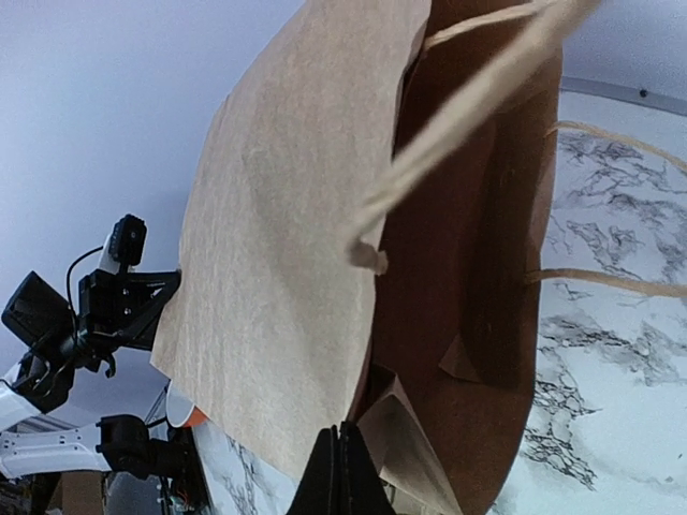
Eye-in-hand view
Input: Is it more than 10 cm from the camera to pixel 610,249? Yes or no?
Output: yes
Input: Which is farther from the spot the photo was taken from, pixel 84,296 or pixel 35,101?
Output: pixel 35,101
Input: What is the direct line distance between pixel 103,30 and pixel 112,337 in centimetres? Digits only.
Output: 44.2
Input: Does pixel 103,30 lie beyond 70 cm of the camera? Yes or no?
Output: no
Input: Which is at a greater distance from the camera, pixel 112,337 or pixel 154,96?
Output: pixel 154,96
Input: I want to know how far pixel 592,398 is from the camera. (in centimetres) Digits only.
Output: 20.9
